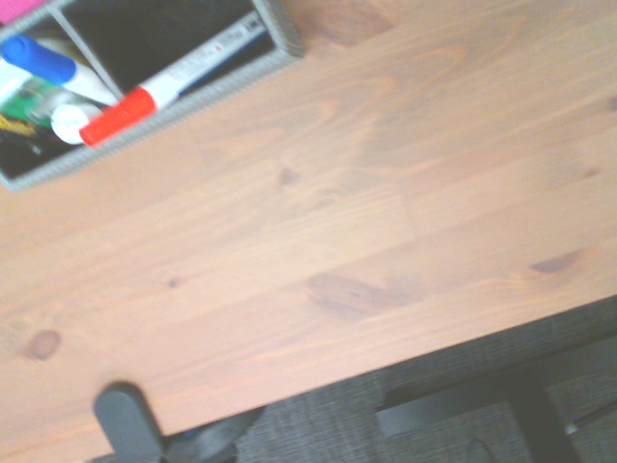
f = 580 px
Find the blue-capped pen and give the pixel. x=38, y=57
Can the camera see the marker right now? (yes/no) Yes
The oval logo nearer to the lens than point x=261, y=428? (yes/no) No oval logo in view
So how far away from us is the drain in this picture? No drain in this image
